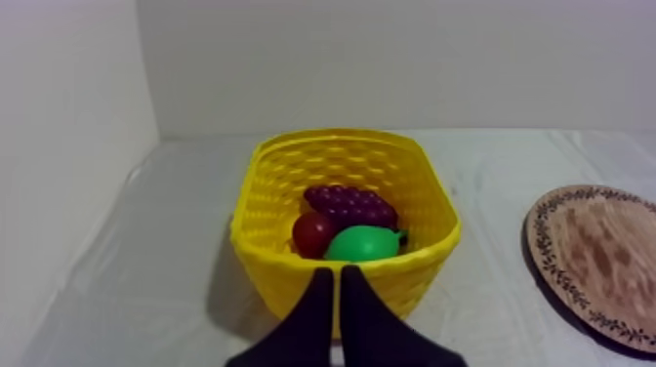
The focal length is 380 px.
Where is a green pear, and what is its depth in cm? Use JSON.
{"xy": [364, 243], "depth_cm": 34.9}
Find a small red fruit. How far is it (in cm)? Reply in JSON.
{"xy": [312, 232], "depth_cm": 38.5}
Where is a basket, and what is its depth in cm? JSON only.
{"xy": [283, 283], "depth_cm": 26.7}
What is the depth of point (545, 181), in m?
0.511
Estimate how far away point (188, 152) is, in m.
0.660
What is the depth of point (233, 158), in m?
0.625
